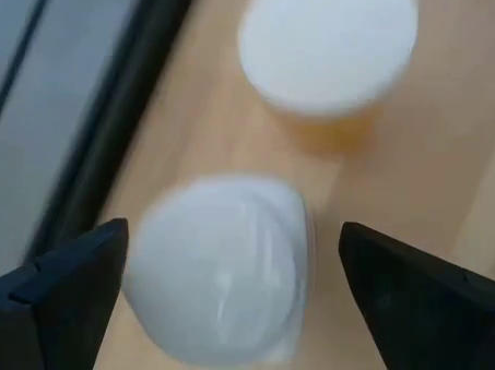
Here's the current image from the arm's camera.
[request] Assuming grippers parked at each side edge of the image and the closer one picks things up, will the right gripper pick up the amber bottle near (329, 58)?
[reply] Yes
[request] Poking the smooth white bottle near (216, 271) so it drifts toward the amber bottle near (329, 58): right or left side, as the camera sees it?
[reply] Left
